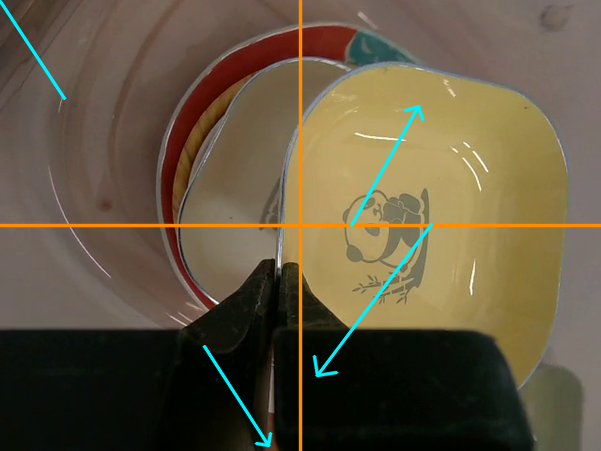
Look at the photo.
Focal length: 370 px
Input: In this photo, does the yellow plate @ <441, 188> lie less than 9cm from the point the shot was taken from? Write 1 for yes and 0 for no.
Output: 0
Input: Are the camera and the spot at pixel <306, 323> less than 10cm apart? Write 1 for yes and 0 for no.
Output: 1
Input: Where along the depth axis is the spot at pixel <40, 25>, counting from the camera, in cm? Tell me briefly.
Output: 21.8cm.
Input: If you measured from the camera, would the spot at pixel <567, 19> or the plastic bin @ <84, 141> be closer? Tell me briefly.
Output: Should be the plastic bin @ <84, 141>.
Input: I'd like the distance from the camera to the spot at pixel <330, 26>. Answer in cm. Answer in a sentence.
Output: I'd say 22.1cm.
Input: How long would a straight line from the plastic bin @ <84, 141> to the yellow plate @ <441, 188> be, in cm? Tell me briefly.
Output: 22.2cm
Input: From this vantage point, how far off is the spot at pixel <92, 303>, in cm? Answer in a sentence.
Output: It's 25.8cm away.
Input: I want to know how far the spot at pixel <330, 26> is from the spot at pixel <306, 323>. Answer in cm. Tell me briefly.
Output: Estimated: 20.0cm.
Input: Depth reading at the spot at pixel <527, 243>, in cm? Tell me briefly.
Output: 18.8cm from the camera.
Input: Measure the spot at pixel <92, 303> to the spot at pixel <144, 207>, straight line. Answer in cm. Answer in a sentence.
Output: The distance is about 7.8cm.
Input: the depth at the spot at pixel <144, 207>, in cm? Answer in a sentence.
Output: The depth is 25.3cm.
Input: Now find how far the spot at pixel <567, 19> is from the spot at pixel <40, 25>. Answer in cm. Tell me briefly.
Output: Somewhere around 39.2cm.
